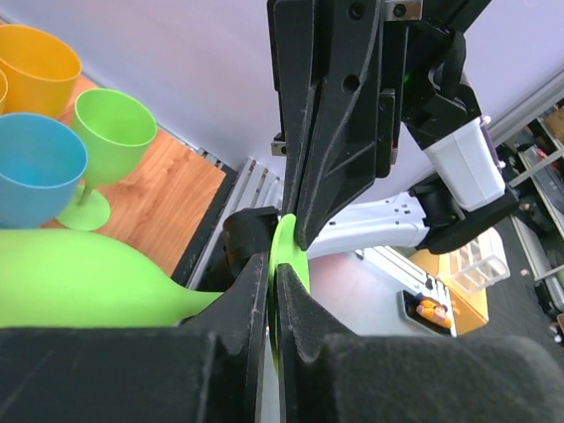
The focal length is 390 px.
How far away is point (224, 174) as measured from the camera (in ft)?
2.35

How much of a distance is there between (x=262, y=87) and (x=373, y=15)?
54.0 cm

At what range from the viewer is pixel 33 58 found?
0.42 metres

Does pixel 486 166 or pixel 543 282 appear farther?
pixel 543 282

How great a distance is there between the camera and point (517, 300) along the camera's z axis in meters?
3.46

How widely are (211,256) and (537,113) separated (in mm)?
549

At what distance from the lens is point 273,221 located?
0.48m

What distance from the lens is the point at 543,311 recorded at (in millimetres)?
3701

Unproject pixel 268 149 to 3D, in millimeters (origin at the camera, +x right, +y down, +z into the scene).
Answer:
(-27, -123, 775)

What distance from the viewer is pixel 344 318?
674 millimetres

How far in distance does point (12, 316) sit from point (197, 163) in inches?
22.09

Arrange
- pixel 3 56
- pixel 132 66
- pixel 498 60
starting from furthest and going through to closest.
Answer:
pixel 132 66
pixel 498 60
pixel 3 56

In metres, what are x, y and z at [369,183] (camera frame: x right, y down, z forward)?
(0.050, -0.016, 0.225)

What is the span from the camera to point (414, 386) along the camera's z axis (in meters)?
0.03

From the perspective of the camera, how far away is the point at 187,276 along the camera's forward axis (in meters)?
0.54

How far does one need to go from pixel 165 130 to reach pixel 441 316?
66.1cm

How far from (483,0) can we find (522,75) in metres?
0.40

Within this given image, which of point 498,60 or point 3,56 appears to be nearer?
point 3,56

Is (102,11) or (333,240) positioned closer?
(333,240)

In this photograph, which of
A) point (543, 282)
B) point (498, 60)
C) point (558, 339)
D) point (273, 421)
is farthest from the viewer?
point (543, 282)

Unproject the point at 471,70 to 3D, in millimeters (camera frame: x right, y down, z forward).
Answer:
(284, -212, 588)

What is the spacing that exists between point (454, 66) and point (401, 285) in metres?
0.63

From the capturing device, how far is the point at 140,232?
0.54 m
